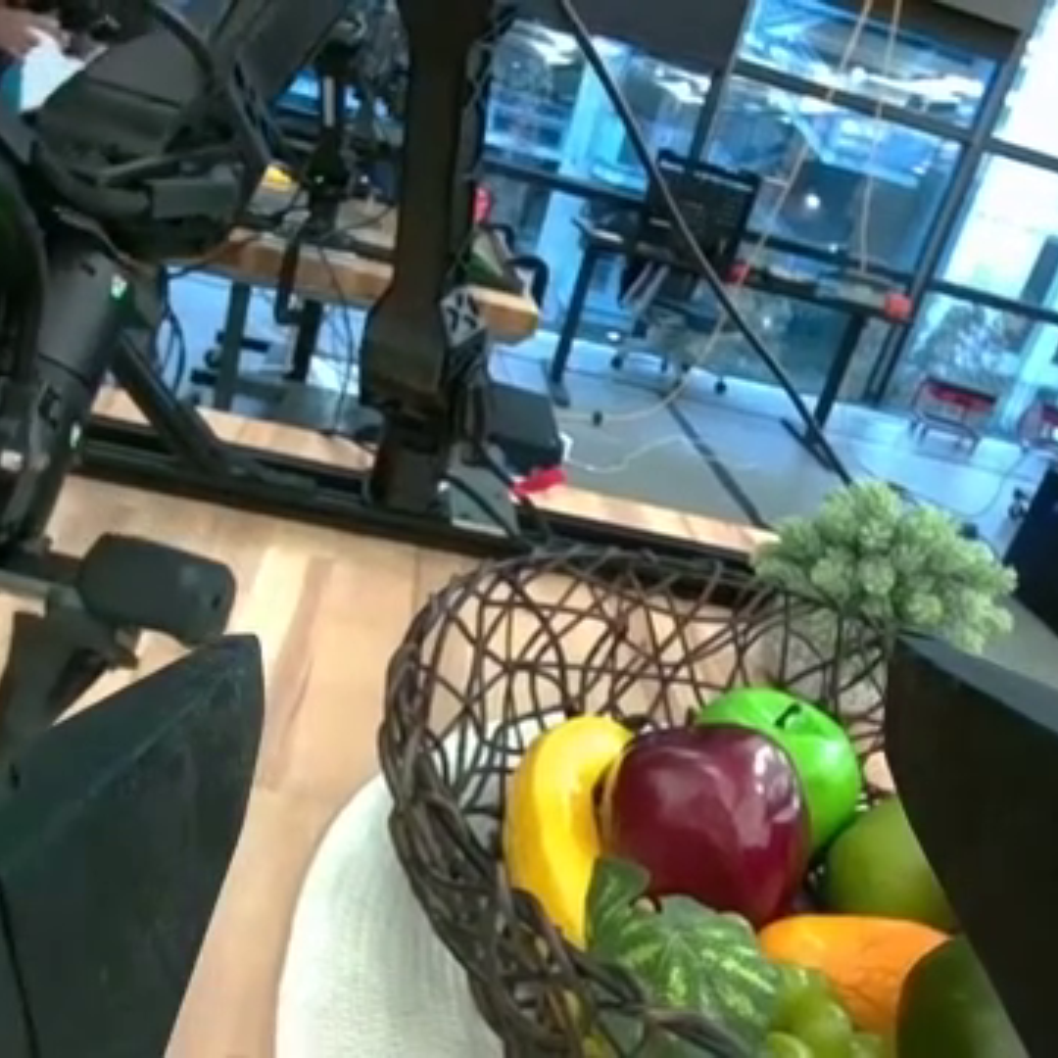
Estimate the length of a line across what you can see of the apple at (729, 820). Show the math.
Real size ~ 7.5 cm
Edge pixels: (607, 784), (807, 843)
Size in pixels = sqrt((807 - 607)**2 + (843 - 784)**2) = 209 px
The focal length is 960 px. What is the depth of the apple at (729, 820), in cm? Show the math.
Distance from the camera = focal length * real size / size in pixels = 960 * 7.5 / 209 = 34.4 cm
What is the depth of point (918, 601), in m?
0.55
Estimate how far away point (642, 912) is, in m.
0.28
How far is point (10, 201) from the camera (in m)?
0.29
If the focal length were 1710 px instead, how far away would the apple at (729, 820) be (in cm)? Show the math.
Distance from the camera = focal length * real size / size in pixels = 1710 * 7.5 / 209 = 61.4 cm
